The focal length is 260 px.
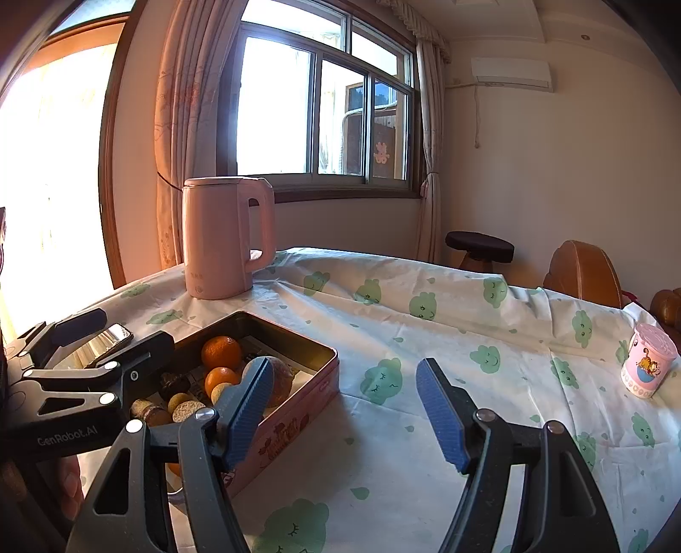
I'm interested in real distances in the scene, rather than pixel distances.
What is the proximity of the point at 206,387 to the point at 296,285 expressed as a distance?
279mm

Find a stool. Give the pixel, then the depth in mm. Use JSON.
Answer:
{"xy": [479, 249], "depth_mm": 1782}

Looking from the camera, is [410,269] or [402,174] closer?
[410,269]

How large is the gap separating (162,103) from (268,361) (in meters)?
1.110

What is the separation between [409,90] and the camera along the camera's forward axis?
5.739ft

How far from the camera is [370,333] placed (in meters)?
0.344

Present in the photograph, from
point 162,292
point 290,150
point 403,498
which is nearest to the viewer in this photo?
point 403,498

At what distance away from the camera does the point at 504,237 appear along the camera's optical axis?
6.720 feet

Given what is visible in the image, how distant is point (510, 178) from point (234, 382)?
2.542 meters

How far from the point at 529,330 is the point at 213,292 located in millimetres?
528

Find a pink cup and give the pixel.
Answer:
(647, 360)

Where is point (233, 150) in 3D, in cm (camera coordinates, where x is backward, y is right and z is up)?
(-100.2, -50.9, 66.1)

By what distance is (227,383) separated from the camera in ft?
0.669

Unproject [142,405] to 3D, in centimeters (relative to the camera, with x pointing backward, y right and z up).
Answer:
(-16.3, -17.6, -9.9)

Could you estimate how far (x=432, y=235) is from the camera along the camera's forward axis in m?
2.243

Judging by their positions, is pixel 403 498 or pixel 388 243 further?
pixel 388 243

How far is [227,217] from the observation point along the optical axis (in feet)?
1.305

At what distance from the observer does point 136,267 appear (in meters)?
0.837

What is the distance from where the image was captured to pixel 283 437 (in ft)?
0.593

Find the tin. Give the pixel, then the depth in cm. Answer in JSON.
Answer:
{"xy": [298, 409], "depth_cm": 19.3}
